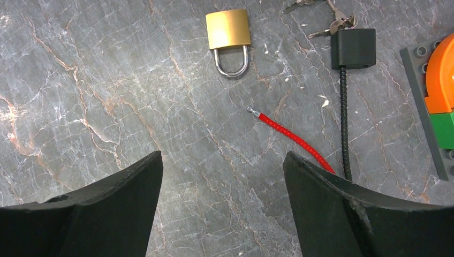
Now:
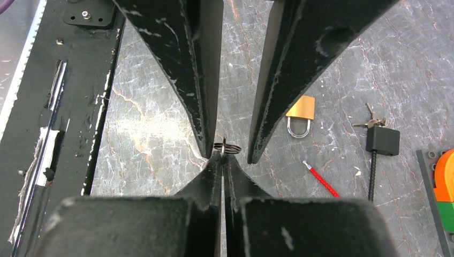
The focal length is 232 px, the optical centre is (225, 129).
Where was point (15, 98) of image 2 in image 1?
out of view
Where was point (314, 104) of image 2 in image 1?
[248, 19]
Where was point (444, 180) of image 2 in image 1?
[438, 84]
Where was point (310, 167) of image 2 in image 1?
[258, 114]
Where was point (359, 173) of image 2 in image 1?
[326, 102]
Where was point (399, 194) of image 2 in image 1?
[381, 116]
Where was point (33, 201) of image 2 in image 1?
out of view
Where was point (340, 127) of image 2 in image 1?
[292, 44]
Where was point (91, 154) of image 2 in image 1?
out of view
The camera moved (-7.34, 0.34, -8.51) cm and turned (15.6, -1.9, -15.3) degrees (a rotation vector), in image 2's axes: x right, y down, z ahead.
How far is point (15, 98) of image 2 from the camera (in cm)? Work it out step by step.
Match in image 1: out of view, so can't triangulate
Estimated depth: about 30.3 cm
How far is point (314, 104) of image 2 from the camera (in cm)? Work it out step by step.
Match in image 1: (248, 19)
Lens distortion: small
With the camera's turn undone = (248, 19) rotated by (-15.6, 1.9, 15.3) degrees = (272, 98)
Parallax in x = 272 - 314 = -42 px
Pixels from centre = 272 - 225 = 47 px
Depth = (focal length * move right - pixels from centre * move ahead) / parallax = (232 * (-7.34) - 47 * (-8.51)) / (-42) = (-1702.88 - (-399.97)) / (-42) = -1302.91 / (-42) = 31.0 cm
